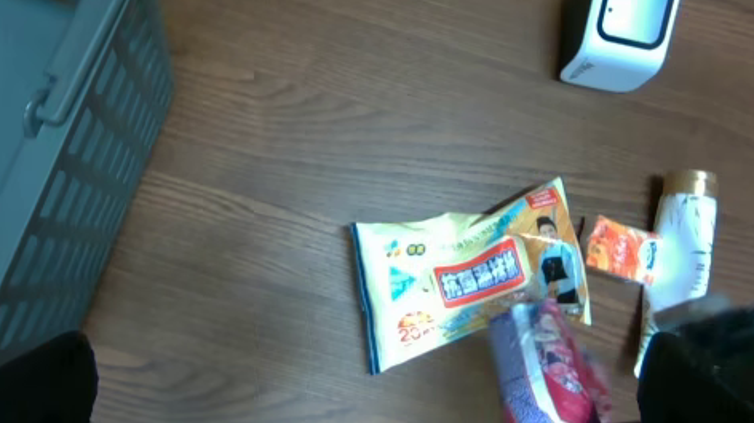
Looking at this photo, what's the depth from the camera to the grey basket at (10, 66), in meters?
0.462 meters
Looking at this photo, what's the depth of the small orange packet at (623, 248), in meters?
0.513 meters
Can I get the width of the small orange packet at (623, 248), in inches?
1.9 inches
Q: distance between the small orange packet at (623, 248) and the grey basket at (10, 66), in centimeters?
60.3 centimeters
